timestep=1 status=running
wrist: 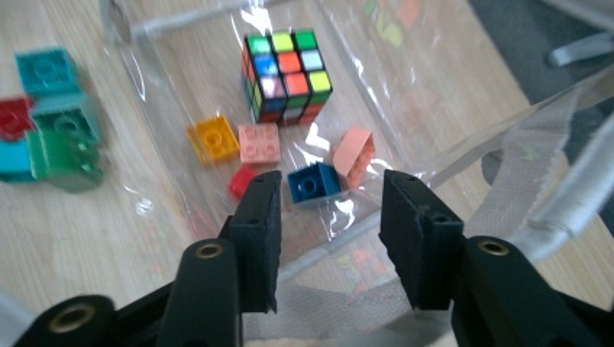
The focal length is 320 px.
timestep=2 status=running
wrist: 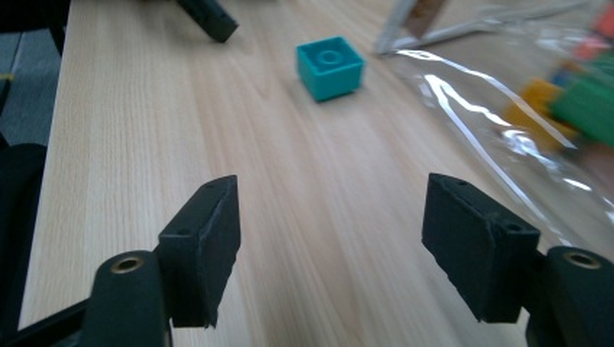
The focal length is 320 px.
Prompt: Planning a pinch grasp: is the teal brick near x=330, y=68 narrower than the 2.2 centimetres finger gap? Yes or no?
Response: No

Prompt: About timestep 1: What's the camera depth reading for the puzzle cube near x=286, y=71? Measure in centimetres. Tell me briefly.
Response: It's about 23.1 centimetres away.

